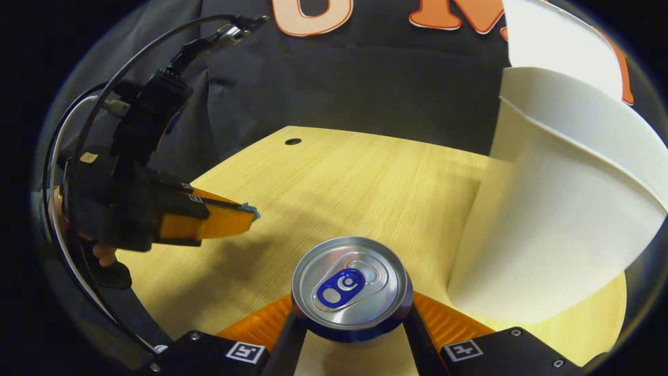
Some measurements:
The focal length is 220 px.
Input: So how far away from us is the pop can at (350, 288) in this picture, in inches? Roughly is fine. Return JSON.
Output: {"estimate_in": 4}
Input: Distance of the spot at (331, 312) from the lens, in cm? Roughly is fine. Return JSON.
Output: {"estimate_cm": 9}
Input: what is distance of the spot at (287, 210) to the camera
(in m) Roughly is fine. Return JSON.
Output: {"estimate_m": 0.35}
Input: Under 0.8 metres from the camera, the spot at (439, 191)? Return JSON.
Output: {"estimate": true}
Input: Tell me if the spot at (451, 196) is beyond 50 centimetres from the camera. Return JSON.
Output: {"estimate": false}
